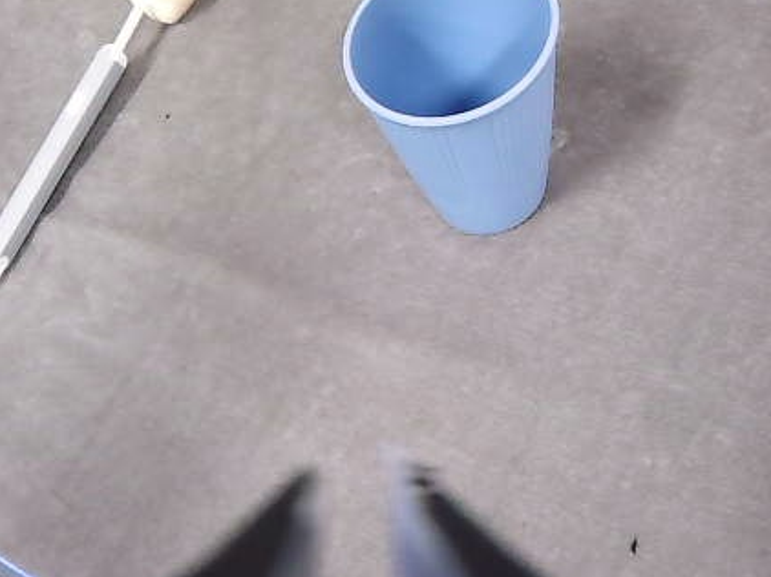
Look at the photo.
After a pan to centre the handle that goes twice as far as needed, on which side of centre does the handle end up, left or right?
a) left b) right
b)
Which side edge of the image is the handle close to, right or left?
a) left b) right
a)
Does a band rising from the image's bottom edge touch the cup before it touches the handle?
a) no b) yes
a)
